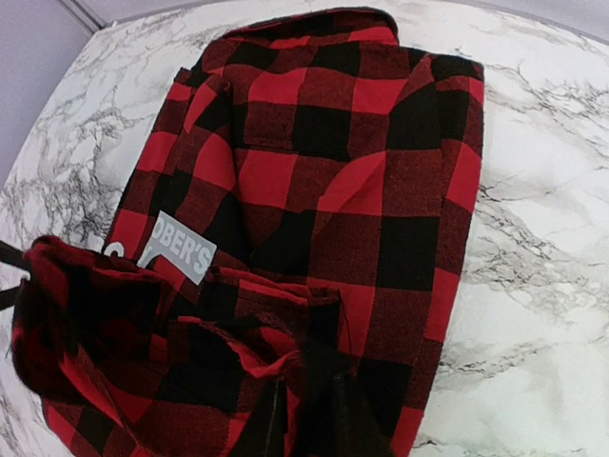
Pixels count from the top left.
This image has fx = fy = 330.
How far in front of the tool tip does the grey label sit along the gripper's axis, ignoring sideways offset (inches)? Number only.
5.0

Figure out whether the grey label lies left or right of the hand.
left

